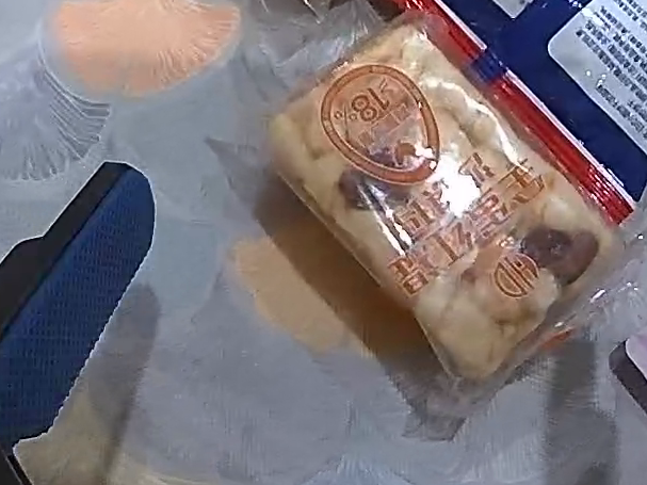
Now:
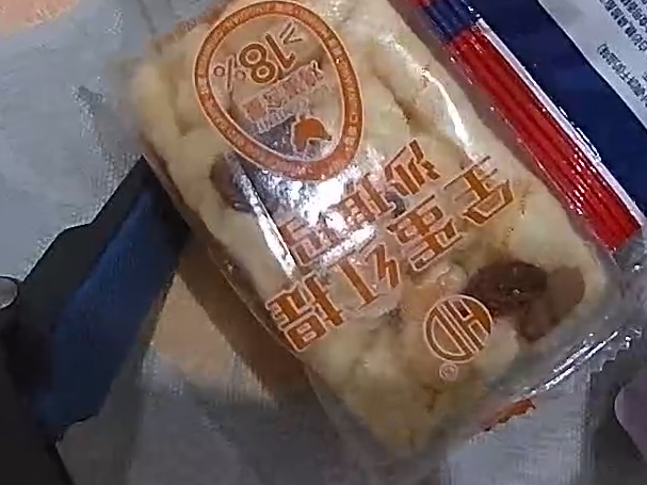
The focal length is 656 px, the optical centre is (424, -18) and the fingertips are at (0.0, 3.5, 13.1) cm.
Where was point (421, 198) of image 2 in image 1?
[483, 190]
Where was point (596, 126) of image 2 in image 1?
[597, 139]
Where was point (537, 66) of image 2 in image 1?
[552, 101]
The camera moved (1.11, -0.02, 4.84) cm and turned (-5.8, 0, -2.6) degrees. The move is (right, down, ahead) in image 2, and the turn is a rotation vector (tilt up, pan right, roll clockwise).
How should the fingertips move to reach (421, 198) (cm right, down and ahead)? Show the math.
Match in image 1: (483, 190)
Lens distortion: small
Corrected for the turn = (483, 190) rotated by (5.8, 0, 2.6) degrees = (474, 121)
Disparity in y = 121 - 198 = -77 px
Pixels from centre = 121 - (-18) = 139 px
Depth = (focal length · move down - pixels from centre · move ahead) / disparity = (656 · (-0.02) - 139 · 4.84) / (-77) = (-13.12 - 672.76) / (-77) = -685.88 / (-77) = 8.9 cm
Right of the camera ≈ 0.0 cm
Down from the camera ≈ 3.1 cm
Offset = (right, down, depth) - fingertips = (0.0, 3.1, 8.9) - (0.0, 3.5, 13.1) = (0.0, -0.4, -4.2) cm
Between the fingers? maybe
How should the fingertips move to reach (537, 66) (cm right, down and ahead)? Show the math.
Match in image 1: (552, 101)
Lens distortion: too large to triangulate
Depth by eye ≈ 12.0 cm
Right of the camera = (x - centre x) · depth / focal length = (537 - 424) · 12.0 / 656 = 2.1 cm
Down from the camera = (y - centre y) · depth / focal length = (66 - (-18)) · 12.0 / 656 = 1.5 cm
Offset = (right, down, depth) - fingertips = (2.1, 1.5, 12.0) - (0.0, 3.5, 13.1) = (2.1, -2.0, -1.1) cm
Between the fingers? no
